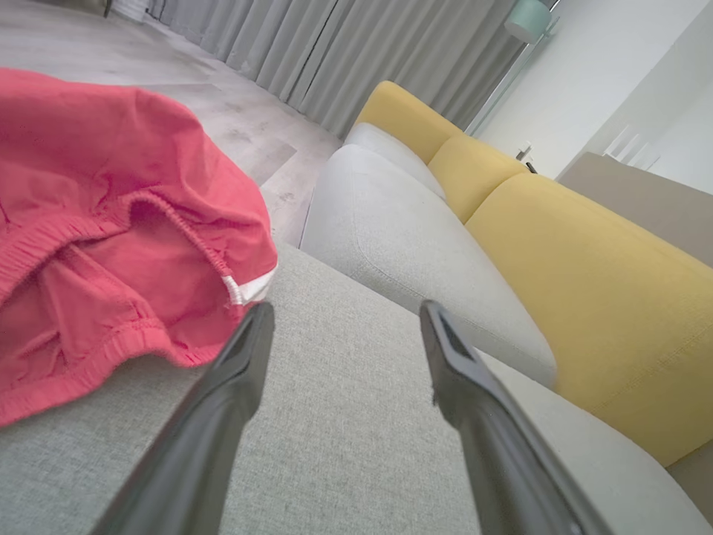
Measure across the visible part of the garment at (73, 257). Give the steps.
True size ≈ 14.7 cm
Opposite edges: (73, 82), (73, 399)
Apparent size = 399 − 82 = 317 px
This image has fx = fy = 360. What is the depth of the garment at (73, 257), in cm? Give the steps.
Depth = focal length × true size ÷ apparent size = 360 × 14.7 ÷ 317 = 16.7 cm
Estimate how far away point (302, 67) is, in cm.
327.2
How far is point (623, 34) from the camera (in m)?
1.855
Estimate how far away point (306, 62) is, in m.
3.248
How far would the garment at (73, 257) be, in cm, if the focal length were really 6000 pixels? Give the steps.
Depth = focal length × true size ÷ apparent size = 6000 × 14.7 ÷ 317 = 278.2 cm
